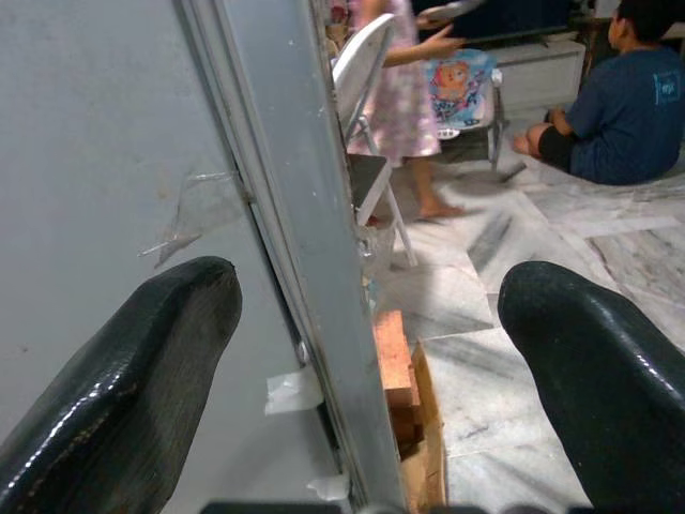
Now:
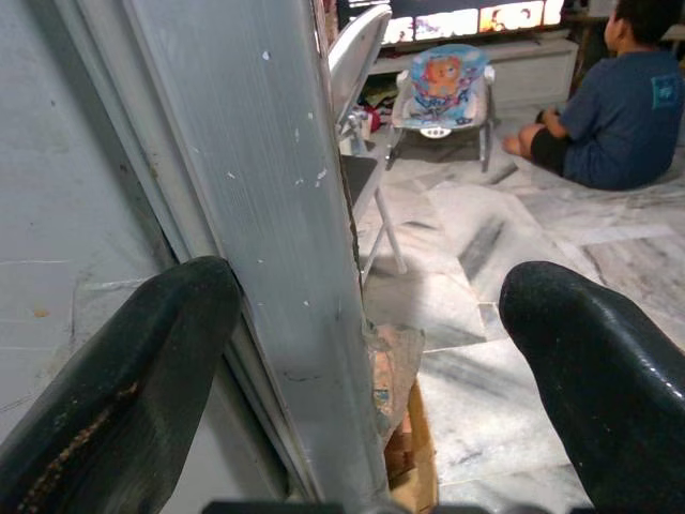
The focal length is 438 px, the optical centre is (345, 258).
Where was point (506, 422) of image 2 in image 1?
[512, 400]
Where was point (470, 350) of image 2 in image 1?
[478, 336]
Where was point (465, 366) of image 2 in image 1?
[473, 350]
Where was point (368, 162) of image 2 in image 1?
[378, 161]
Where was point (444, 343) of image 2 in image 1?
[453, 329]
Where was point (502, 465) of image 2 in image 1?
[508, 438]
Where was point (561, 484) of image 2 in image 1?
[563, 456]
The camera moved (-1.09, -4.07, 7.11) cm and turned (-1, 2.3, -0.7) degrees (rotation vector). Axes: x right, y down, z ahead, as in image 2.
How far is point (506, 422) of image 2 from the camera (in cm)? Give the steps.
Match in image 1: (512, 400)
Lens distortion: small
Without the rotation = (512, 400) rotated by (1, -2.3, 0.7) degrees = (490, 392)
Disparity in y = 392 - 422 = -30 px
Pixels from centre = 392 - 258 = 134 px
Depth = (focal length * move down - pixels from centre * move ahead) / disparity = (438 * (-4.07) - 134 * 7.11) / (-30) = (-1782.66 - 952.74) / (-30) = -2735.4 / (-30) = 91.2 cm
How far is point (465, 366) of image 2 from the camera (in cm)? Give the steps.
Match in image 1: (473, 350)
Lens distortion: small
Without the rotation = (473, 350) rotated by (1, -2.3, 0.7) degrees = (453, 343)
Disparity in y = 343 - 366 = -23 px
Pixels from centre = 343 - 258 = 85 px
Depth = (focal length * move down - pixels from centre * move ahead) / disparity = (438 * (-4.07) - 85 * 7.11) / (-23) = (-1782.66 - 604.35) / (-23) = -2387.01 / (-23) = 103.8 cm
